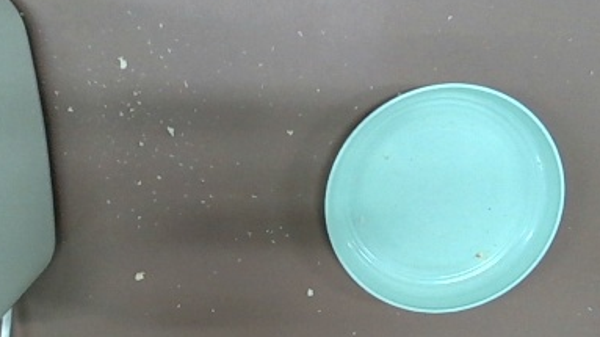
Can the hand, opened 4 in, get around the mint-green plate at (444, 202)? no
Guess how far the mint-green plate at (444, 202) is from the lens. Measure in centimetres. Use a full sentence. Along the camera's viewing axis, the mint-green plate at (444, 202) is 51.8 cm out.
